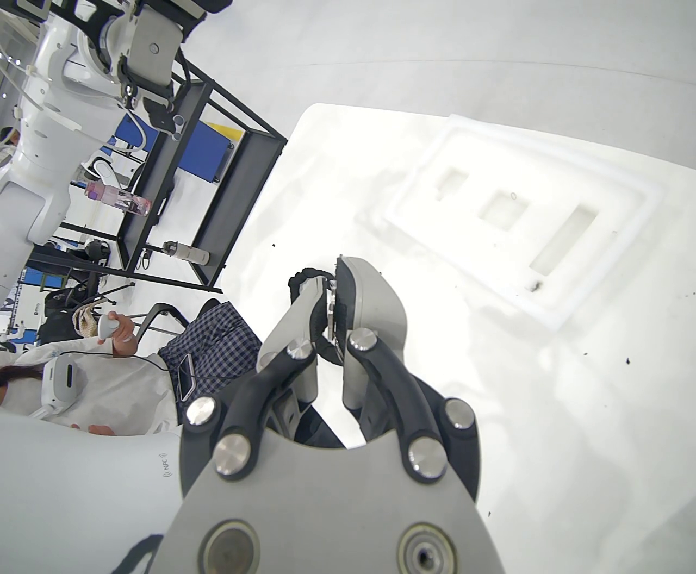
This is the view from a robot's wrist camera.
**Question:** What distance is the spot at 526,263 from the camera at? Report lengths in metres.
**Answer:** 0.333m

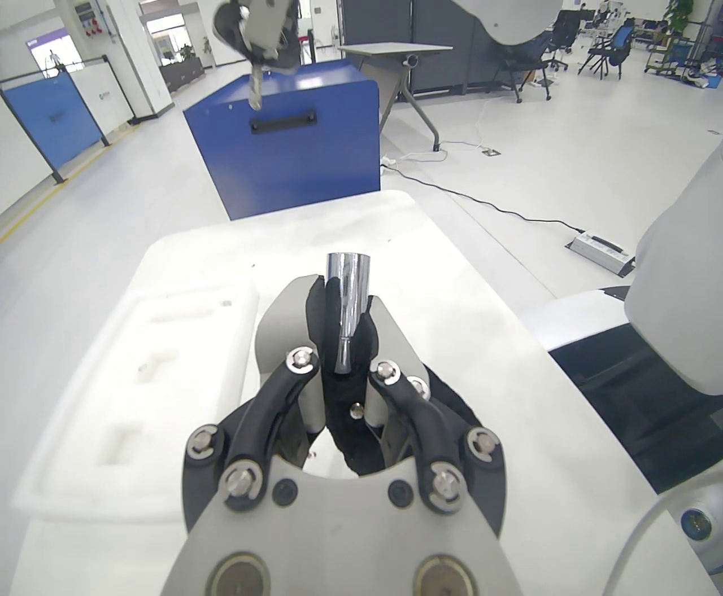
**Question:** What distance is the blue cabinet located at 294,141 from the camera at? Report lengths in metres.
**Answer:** 0.585m

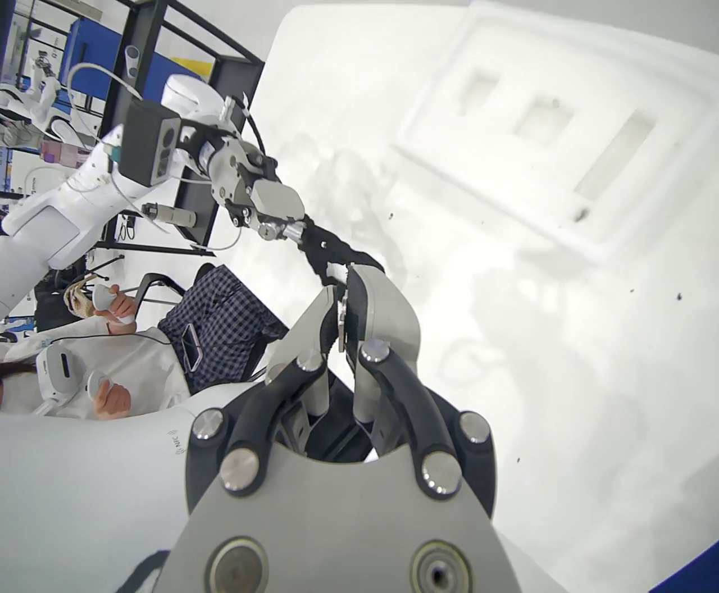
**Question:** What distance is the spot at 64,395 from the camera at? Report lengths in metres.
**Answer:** 0.612m

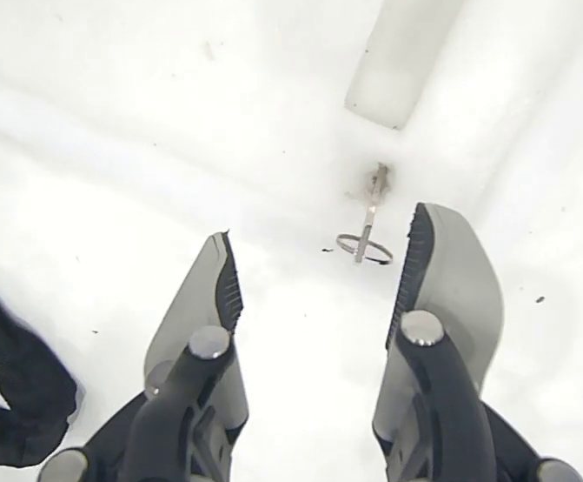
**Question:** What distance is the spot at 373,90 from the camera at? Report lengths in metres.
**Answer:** 0.140m

